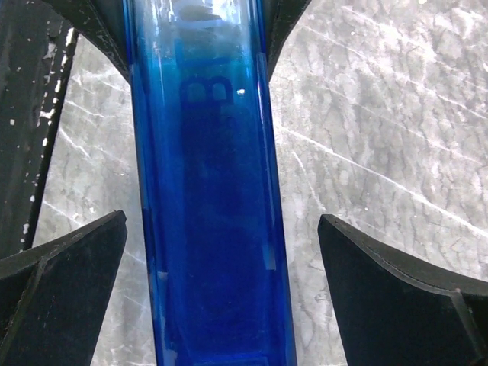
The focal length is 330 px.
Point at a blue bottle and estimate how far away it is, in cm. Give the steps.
Position in the image: (216, 255)
Opposite edges: (141, 189), (276, 176)
Size in pixels = √((276 - 141)² + (189 - 176)²) = 136 px
True size ≈ 5.4 cm
Depth = focal length × true size / size in pixels = 330 × 5.4 / 136 = 13.1 cm
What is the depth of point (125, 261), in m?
0.22
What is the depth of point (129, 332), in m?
0.21
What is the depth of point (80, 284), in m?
0.11
